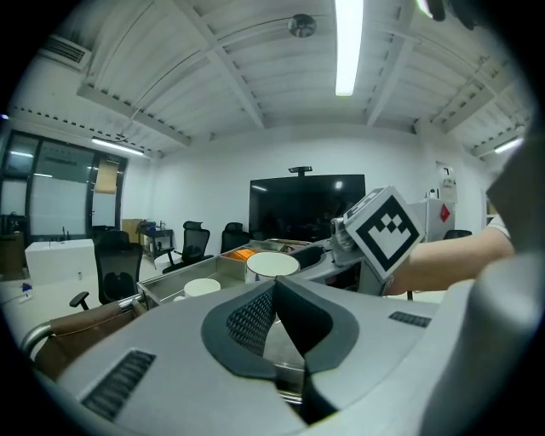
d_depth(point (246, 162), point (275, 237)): 0.59 m.
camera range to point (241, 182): 1.95 m.
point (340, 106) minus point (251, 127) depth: -0.54 m.
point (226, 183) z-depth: 2.02 m.
